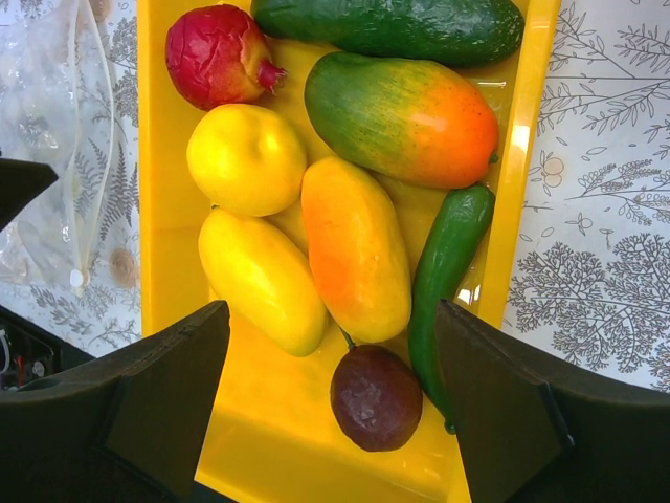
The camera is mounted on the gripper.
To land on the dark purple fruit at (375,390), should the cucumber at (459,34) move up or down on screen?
Down
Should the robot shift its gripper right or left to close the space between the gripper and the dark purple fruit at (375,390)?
Right
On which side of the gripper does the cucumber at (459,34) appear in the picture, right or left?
Right
